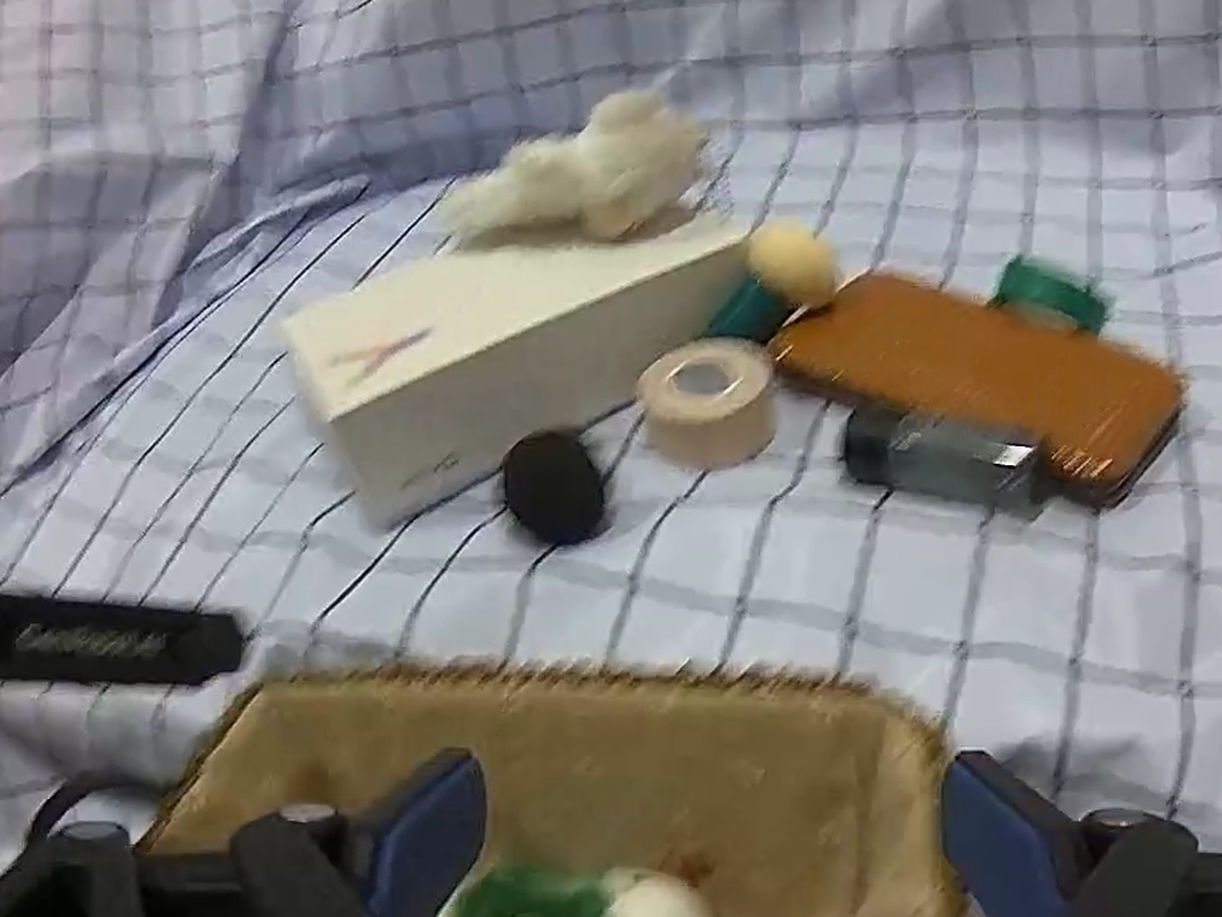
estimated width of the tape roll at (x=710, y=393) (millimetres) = 46
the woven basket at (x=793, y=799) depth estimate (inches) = 11
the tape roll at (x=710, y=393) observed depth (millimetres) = 376
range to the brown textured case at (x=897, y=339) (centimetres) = 38
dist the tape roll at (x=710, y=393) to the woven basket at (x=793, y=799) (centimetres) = 16
